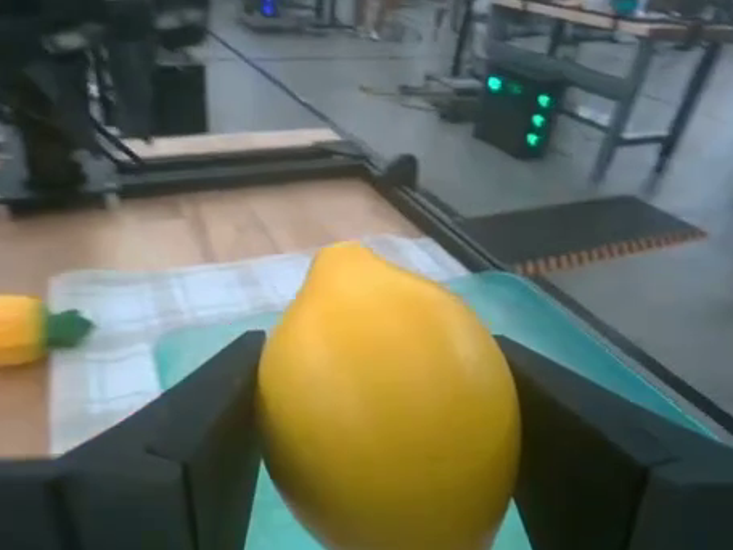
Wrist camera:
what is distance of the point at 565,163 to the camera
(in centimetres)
345.1 cm.
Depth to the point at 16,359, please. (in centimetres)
32.6 cm.
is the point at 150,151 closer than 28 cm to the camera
Nope.
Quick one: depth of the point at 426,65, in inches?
182.6 in.
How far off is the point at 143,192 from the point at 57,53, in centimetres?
27.2 cm.
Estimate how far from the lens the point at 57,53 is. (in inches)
11.8 in.
